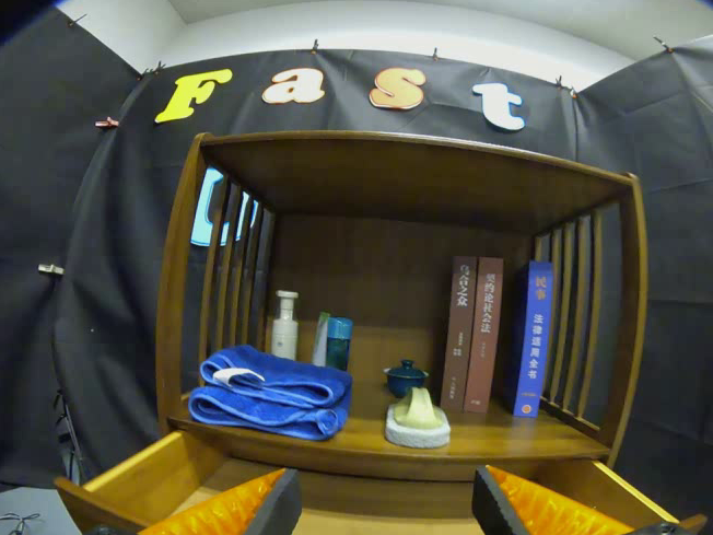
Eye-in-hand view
What's the distance to the surface at x=96, y=359 from the camera position?
(A) 60.6 cm (B) 98.6 cm
Answer:
B
How much farther away does the brown wooden cabinet located at x=402, y=285 sit than the blue upright book located at x=532, y=339?
(A) 20.7 cm (B) 33.0 cm
Answer:
A
From where the camera sits, does the white pump bottle located at x=284, y=325 lie nearer than the surface at x=411, y=244?
(A) No (B) Yes
Answer:
B
Could you tell me how far apart the brown wooden cabinet located at x=402, y=285 and the small dark blue lidded pot located at x=405, y=376 really are?
(A) 9.9 cm (B) 21.1 cm
Answer:
B
How much is the distance from the folded blue towel located at x=271, y=392 to the surface at x=367, y=306?
(A) 33.6 cm (B) 67.0 cm
Answer:
A
Am I right that the folded blue towel located at x=271, y=392 is closer to the camera than the small dark blue lidded pot located at x=405, y=376, or not?
(A) Yes (B) No
Answer:
A
